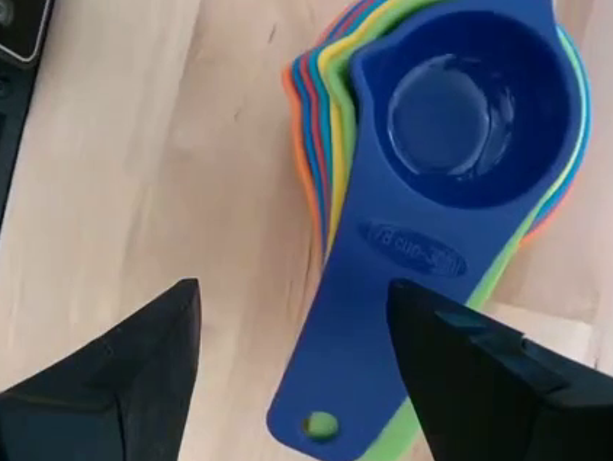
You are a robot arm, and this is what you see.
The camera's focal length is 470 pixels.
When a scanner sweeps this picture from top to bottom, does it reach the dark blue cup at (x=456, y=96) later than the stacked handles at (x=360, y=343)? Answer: no
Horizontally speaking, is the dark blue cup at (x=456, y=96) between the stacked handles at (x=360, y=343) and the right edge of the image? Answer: yes
